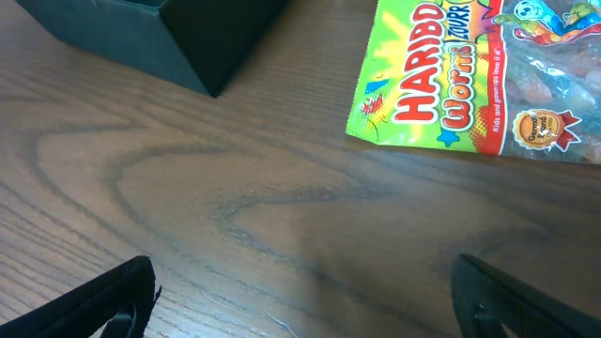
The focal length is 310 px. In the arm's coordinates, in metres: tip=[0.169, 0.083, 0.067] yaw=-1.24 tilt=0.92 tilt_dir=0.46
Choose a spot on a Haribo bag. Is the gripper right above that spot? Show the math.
Haribo bag: at (481, 75)
Where the gripper would land: (322, 299)
Error right in the image ≈ 0.103 m
Error up in the image ≈ 0.125 m
Image right, in the arm's axes = (cos(yaw), sin(yaw)) = (cos(-1.24), sin(-1.24)) = (0.325, -0.946)
Image up, in the arm's axes = (-sin(yaw), cos(yaw)) = (0.946, 0.325)
Move = error right · image right + error up · image up = 0.103 · (0.325, -0.946) + 0.125 · (0.946, 0.325) = (0.152, -0.057) m
New position = tip + move = (0.169, 0.083) + (0.152, -0.057) = (0.321, 0.026) m
Distance to move = √(0.152² + (-0.057)²) = 0.162 m
Lined up (within 0.02 m)? 0.162 ≥ 0.02, so no
